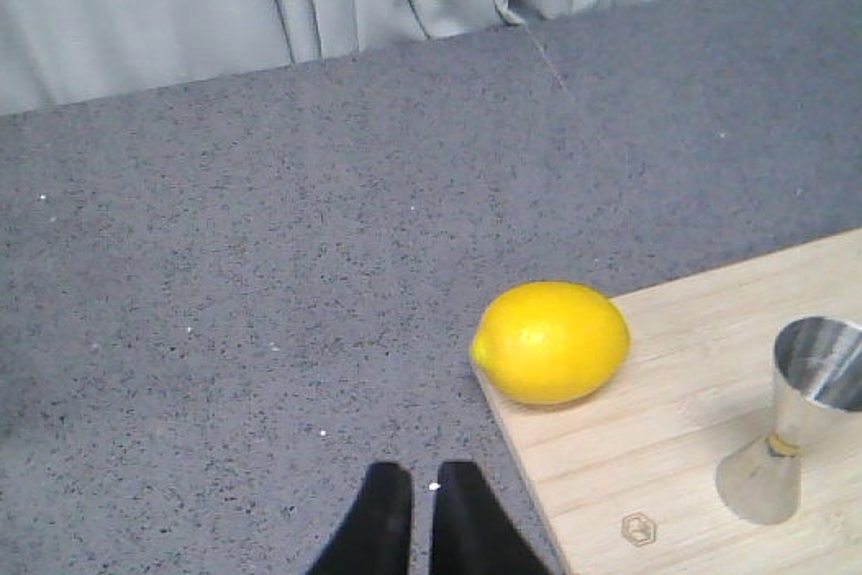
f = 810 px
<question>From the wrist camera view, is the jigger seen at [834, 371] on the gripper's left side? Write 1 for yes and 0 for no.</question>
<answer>0</answer>
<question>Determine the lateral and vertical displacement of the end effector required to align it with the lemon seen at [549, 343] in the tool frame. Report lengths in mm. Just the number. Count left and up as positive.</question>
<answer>(-67, -95)</answer>
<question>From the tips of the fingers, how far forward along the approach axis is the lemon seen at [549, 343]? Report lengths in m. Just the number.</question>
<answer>0.27</answer>
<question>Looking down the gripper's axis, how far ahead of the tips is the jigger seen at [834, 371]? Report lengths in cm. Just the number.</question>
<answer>22</answer>
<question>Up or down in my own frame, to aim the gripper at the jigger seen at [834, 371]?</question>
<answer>down</answer>
